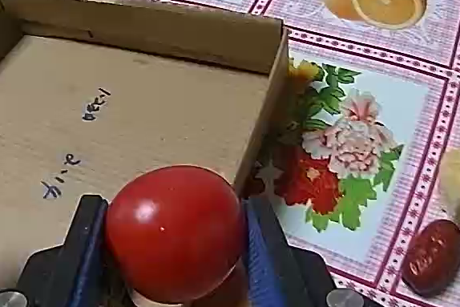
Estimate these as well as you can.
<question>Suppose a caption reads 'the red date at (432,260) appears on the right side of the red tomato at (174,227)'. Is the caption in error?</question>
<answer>No.</answer>
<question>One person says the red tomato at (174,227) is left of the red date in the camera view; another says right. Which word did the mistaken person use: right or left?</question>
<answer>Right.</answer>
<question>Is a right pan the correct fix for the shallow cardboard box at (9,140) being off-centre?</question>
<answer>No.</answer>
